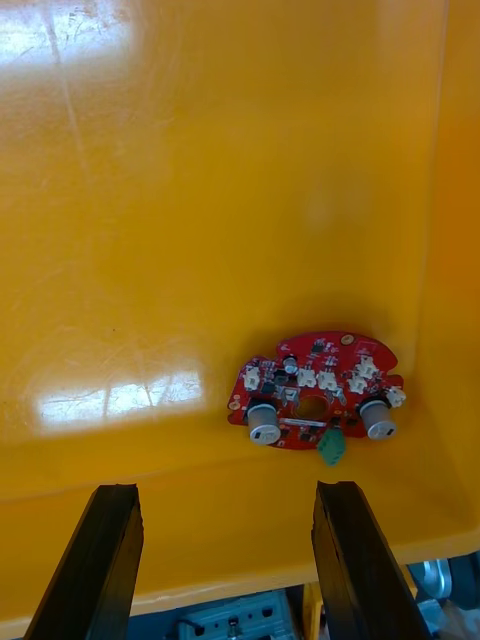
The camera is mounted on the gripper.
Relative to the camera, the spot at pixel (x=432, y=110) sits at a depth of 16.4 cm.
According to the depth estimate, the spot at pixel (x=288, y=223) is 17.8 cm from the camera.
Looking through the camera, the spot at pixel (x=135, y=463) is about 22.8 cm away.
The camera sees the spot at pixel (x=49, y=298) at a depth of 18.1 cm.
